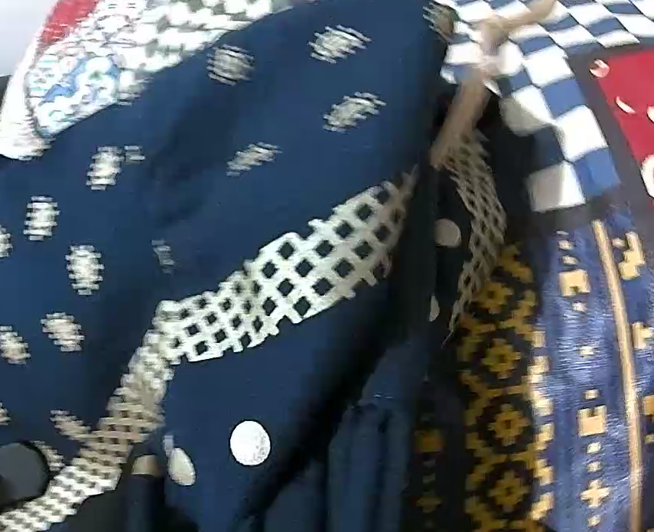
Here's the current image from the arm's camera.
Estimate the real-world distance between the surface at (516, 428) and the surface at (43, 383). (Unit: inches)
5.1 inches
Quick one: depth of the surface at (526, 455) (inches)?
4.0 inches
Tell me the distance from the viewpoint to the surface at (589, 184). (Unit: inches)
4.4 inches
